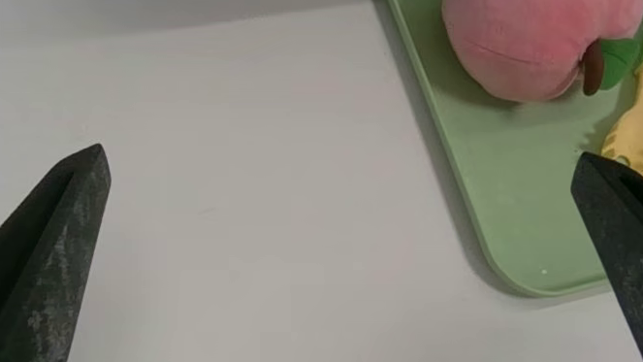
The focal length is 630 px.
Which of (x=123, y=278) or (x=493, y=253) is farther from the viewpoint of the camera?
(x=493, y=253)

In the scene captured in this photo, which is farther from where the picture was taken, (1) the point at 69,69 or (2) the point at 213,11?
(2) the point at 213,11

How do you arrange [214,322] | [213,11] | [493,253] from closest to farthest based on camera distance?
[214,322], [493,253], [213,11]

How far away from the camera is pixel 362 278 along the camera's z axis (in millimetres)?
349

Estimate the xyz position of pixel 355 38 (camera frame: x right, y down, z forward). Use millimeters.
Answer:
(22, -94, 418)

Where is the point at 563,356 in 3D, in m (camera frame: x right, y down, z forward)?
(0.132, 0.096, 0.347)

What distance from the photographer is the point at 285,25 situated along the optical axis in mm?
414

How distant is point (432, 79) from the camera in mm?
409

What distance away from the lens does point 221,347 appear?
322mm

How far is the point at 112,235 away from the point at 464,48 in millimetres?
230

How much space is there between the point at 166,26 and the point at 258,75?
69mm

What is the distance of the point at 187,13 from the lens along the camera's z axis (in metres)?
0.408

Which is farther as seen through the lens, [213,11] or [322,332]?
[213,11]

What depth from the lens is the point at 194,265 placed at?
0.338 meters

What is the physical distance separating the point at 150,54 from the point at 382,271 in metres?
0.196

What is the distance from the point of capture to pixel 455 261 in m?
0.361

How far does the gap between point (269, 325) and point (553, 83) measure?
0.701ft

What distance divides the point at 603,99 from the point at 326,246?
215mm

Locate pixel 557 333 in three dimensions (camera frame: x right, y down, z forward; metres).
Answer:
(0.130, 0.085, 0.352)

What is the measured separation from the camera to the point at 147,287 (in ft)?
1.080

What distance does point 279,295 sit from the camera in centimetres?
33.8

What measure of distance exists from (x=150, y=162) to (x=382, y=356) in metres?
0.170

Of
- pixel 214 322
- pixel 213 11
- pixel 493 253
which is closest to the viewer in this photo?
pixel 214 322
